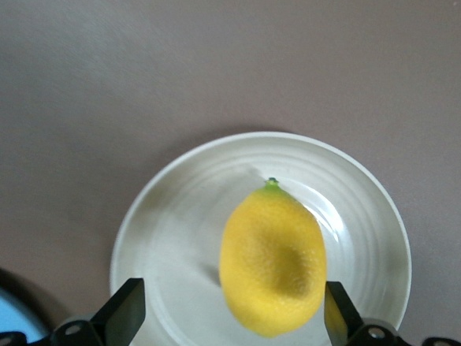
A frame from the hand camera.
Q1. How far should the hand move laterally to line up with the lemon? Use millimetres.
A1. right 19 mm

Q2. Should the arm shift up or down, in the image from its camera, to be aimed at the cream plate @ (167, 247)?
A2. up

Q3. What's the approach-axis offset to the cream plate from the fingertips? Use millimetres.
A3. ~44 mm

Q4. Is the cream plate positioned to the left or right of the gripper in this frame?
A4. left

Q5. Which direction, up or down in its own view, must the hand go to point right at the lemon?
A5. up

